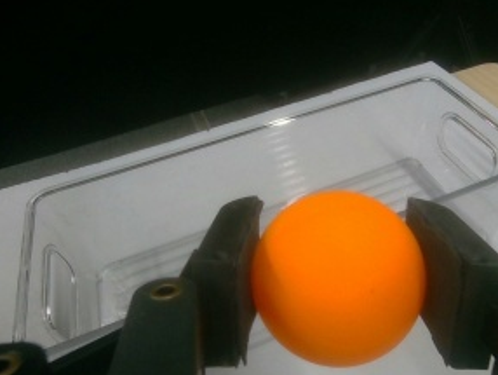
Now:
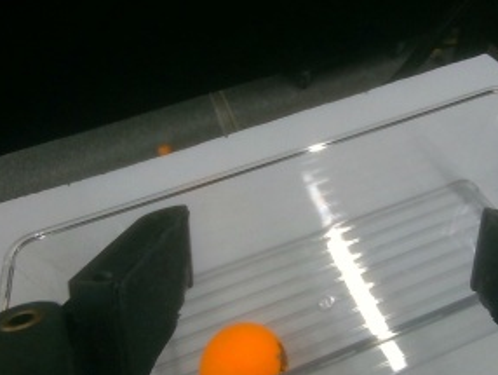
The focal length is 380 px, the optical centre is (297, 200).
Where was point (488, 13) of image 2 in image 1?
[450, 37]
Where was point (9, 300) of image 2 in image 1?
[32, 242]
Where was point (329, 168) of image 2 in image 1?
[294, 142]
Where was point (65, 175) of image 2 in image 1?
hidden
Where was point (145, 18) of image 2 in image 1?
[129, 40]
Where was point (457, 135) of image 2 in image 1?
[397, 116]
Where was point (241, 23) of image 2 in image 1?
[220, 46]
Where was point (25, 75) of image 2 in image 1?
[10, 95]
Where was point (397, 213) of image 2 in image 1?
[354, 185]
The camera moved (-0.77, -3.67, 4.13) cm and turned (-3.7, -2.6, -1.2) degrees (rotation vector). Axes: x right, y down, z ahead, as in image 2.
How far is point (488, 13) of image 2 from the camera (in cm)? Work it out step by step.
Same point in image 1: (450, 37)
Lens distortion: small
Corrected for the turn = (450, 37) rotated by (3.7, 2.6, 1.2) degrees = (479, 7)
Parallax in x = 479 - 488 = -9 px, too small to triangulate
Depth by eye ≈ 118.1 cm
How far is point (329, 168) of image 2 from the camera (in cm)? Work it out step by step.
Same point in image 1: (294, 142)
Lens distortion: small
Corrected for the turn = (294, 142) rotated by (3.7, 2.6, 1.2) degrees = (313, 117)
Parallax in y = 117 - 168 = -51 px
Pixels from centre = 117 - 200 = -83 px
Depth = (focal length · move down - pixels from centre · move ahead) / parallax = (380 · (-3.67) - (-83) · 4.13) / (-51) = (-1394.6 - (-342.79)) / (-51) = -1051.81 / (-51) = 20.6 cm
